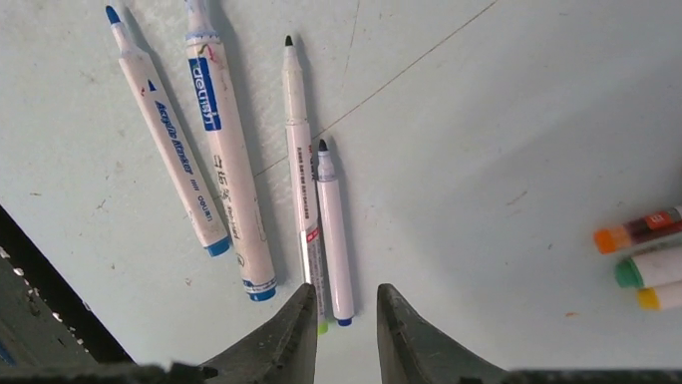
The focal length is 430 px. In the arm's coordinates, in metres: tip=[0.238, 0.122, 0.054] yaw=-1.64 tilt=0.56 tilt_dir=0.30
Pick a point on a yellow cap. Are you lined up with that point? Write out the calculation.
Yellow cap: at (647, 298)
Where the gripper would land: (370, 241)
Offset right in the picture ≈ 0.113 m
Offset up in the picture ≈ -0.013 m
Picture right, in the arm's axes = (cos(yaw), sin(yaw)) = (cos(-1.64), sin(-1.64)) = (-0.069, -0.998)
Picture up, in the arm's axes = (-sin(yaw), cos(yaw)) = (0.998, -0.069)
Move = offset right · picture right + offset up · picture up = 0.113 · (-0.069, -0.998) + (-0.013) · (0.998, -0.069) = (-0.021, -0.112) m
Goal = tip + move = (0.238, 0.122) + (-0.021, -0.112) = (0.217, 0.010) m
Length of the move = √((-0.021)² + (-0.112)²) = 0.114 m
Lined up (within 0.02 m)? 0.114 ≥ 0.02, so no
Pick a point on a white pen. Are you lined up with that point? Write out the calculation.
White pen: at (204, 47)
Where the gripper would land: (370, 241)
Offset right in the picture ≈ -0.062 m
Offset up in the picture ≈ 0.081 m
Picture right, in the arm's axes = (cos(yaw), sin(yaw)) = (cos(-1.64), sin(-1.64)) = (-0.069, -0.998)
Picture up, in the arm's axes = (-sin(yaw), cos(yaw)) = (0.998, -0.069)
Move = offset right · picture right + offset up · picture up = -0.062 · (-0.069, -0.998) + 0.081 · (0.998, -0.069) = (0.085, 0.056) m
Goal = tip + move = (0.238, 0.122) + (0.085, 0.056) = (0.323, 0.178) m
Length of the move = √(0.085² + 0.056²) = 0.102 m
Lined up (within 0.02 m)? 0.102 ≥ 0.02, so no
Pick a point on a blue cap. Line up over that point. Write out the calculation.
Blue cap: at (218, 248)
Where the gripper would land: (370, 241)
Offset right in the picture ≈ -0.071 m
Offset up in the picture ≈ -0.005 m
Picture right, in the arm's axes = (cos(yaw), sin(yaw)) = (cos(-1.64), sin(-1.64)) = (-0.069, -0.998)
Picture up, in the arm's axes = (-sin(yaw), cos(yaw)) = (0.998, -0.069)
Move = offset right · picture right + offset up · picture up = -0.071 · (-0.069, -0.998) + (-0.005) · (0.998, -0.069) = (0.000, 0.071) m
Goal = tip + move = (0.238, 0.122) + (0.000, 0.071) = (0.238, 0.193) m
Length of the move = √(0.000² + 0.071²) = 0.071 m
Lined up to begin with (within 0.02 m)? 0.071 ≥ 0.02, so no
